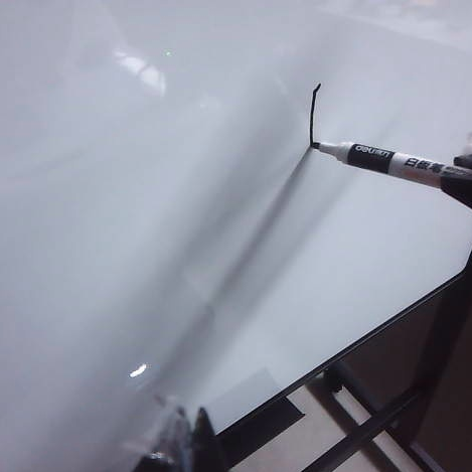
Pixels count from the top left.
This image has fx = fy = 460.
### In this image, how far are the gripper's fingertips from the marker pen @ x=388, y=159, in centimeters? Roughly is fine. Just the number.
24

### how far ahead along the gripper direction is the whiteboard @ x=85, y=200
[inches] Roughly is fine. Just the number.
6

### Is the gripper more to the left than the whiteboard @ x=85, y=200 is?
No.

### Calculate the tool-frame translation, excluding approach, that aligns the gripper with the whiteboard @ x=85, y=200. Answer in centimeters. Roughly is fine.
left 7 / down 2

